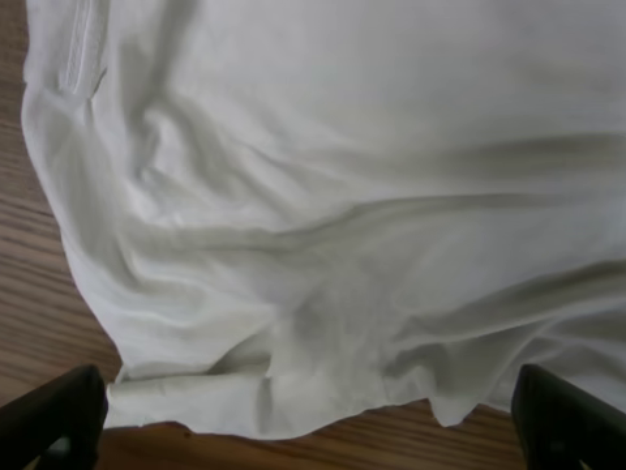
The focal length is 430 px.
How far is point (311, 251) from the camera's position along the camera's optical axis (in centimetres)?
18.5

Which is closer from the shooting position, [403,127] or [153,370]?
[403,127]

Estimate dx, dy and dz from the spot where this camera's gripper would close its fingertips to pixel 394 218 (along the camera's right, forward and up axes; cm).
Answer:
(3.5, 8.3, 4.1)

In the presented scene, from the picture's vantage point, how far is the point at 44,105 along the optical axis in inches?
6.14

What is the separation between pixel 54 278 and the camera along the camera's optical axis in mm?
191

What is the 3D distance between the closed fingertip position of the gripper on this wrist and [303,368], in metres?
0.13

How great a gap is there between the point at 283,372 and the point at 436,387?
3.20 inches

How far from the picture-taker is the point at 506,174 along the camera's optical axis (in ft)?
0.56

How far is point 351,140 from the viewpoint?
163 mm

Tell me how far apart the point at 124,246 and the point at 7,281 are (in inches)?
2.38

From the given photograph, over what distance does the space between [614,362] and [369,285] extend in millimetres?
140

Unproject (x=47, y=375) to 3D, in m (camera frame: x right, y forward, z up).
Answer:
(-0.138, 0.218, -0.073)

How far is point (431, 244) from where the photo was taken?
7.25 inches

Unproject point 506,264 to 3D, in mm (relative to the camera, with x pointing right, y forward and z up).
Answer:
(87, 189, -13)

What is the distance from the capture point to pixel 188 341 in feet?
0.68

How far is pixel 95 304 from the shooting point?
197 mm

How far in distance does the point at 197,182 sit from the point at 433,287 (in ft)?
0.37

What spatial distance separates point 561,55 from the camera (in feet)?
0.49

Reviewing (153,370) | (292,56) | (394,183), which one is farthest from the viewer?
(153,370)

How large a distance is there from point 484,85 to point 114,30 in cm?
13.3

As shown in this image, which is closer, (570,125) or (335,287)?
(570,125)

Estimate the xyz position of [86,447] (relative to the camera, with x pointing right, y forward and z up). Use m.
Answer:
(-0.047, 0.088, -0.044)

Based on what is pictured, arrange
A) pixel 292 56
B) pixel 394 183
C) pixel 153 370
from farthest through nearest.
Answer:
pixel 153 370, pixel 394 183, pixel 292 56

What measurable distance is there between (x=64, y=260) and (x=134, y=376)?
0.236ft

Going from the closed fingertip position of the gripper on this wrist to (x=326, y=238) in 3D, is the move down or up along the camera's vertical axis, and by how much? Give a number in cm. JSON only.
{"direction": "up", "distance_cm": 3.2}

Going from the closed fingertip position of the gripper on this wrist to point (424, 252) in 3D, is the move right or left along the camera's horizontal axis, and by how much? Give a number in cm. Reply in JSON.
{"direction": "right", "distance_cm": 5.0}
